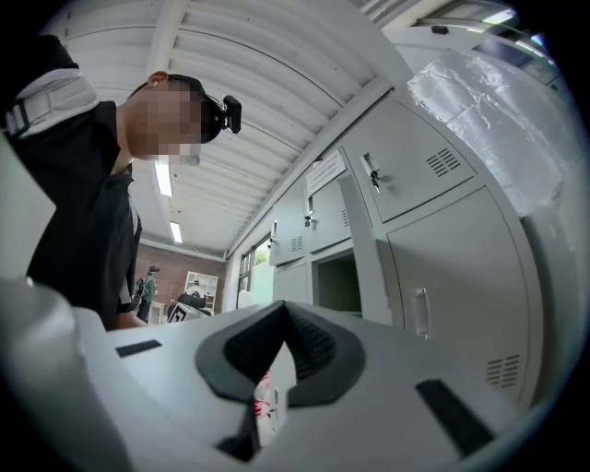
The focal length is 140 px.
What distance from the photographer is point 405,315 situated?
0.743ft

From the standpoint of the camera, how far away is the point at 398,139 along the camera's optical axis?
1.041 ft

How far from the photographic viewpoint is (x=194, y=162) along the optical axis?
125.9 centimetres

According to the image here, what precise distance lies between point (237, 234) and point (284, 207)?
3.26 metres

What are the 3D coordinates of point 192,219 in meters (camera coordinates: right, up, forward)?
(-2.420, 0.366, 2.954)

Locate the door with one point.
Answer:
[452,286]

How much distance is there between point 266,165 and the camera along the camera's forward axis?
1.87 m

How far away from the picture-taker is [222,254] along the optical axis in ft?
15.41

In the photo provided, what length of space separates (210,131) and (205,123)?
2.9 centimetres

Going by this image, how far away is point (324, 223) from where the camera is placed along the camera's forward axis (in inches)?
20.55

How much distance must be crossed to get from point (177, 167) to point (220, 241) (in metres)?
2.76

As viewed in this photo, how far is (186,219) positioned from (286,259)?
3.46m

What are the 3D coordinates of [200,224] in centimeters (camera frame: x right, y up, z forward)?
(-232.1, 26.5, 316.5)

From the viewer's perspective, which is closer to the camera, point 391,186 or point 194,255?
point 391,186

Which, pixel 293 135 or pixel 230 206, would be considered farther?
pixel 230 206

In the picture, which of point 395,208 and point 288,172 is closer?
point 395,208

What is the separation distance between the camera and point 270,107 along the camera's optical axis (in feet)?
3.82

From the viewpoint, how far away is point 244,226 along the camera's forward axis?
3.33 metres
